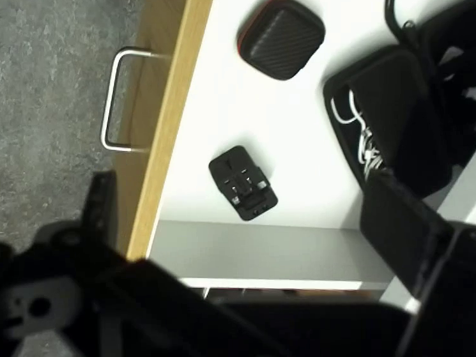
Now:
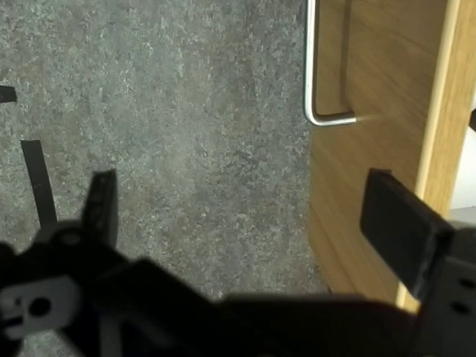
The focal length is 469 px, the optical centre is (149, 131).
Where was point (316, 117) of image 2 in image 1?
[106, 142]
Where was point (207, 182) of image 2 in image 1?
[55, 176]
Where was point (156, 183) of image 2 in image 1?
[8, 168]
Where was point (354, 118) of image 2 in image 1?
[130, 149]
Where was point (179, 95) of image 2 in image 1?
[46, 95]
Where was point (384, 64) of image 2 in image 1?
[143, 121]
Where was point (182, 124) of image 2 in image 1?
[44, 121]
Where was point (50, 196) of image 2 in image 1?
out of view
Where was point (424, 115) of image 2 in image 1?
[149, 155]
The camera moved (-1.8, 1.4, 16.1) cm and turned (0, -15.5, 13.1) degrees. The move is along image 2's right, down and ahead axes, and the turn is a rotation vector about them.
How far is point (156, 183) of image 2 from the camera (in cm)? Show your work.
In image 1: (8, 168)
Lens distortion: small
Without the rotation = (8, 168) rotated by (0, 15.5, -13.1) degrees = (149, 182)
Shift in x = 149 − 156 = -7 px, too small to triangulate
Depth by eye ≈ 126.6 cm
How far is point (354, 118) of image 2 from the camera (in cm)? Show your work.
In image 1: (130, 149)
Lens distortion: small
Without the rotation = (130, 149) rotated by (0, 15.5, -13.1) degrees = (262, 139)
Shift in x = 262 − 354 = -92 px
Pixels from centre = 262 − 149 = 113 px
Depth = (focal length × move right − pixels from centre × move ahead) / shift = (469 × (-1.8) − 113 × 16.1) / (-92) = (-844.2 − 1819.3) / (-92) = -2663.5 / (-92) = 29.0 cm
